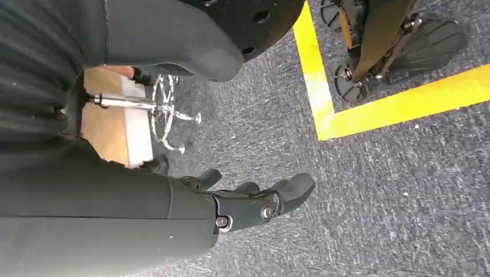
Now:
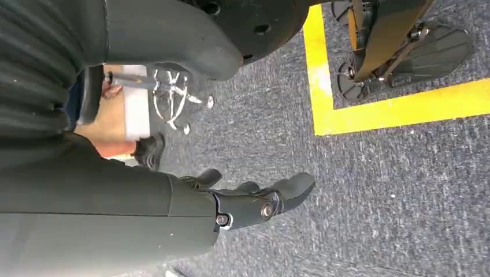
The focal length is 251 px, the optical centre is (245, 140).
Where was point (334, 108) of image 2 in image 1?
[335, 111]
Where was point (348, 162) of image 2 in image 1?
[355, 164]
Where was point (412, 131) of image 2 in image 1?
[416, 126]
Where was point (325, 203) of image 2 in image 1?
[336, 209]
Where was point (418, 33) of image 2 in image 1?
[411, 24]
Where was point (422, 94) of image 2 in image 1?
[422, 87]
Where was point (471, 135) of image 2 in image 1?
[477, 123]
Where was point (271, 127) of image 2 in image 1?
[274, 137]
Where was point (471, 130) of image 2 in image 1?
[477, 118]
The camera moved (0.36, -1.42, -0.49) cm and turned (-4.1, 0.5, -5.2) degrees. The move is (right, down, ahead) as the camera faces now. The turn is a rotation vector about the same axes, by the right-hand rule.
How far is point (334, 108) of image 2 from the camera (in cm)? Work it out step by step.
Match in image 1: (335, 111)
Lens distortion: small
Corrected for the turn = (335, 111) rotated by (4.1, -0.5, 5.2) degrees = (336, 101)
Parallax in y = 101 - 108 = -7 px, too small to triangulate
Depth by eye ≈ 57.0 cm
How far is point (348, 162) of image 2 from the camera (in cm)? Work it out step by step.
Match in image 1: (355, 164)
Lens distortion: small
Corrected for the turn = (355, 164) rotated by (4.1, -0.5, 5.2) degrees = (350, 156)
Parallax in y = 156 - 162 = -6 px, too small to triangulate
Depth by eye ≈ 55.3 cm
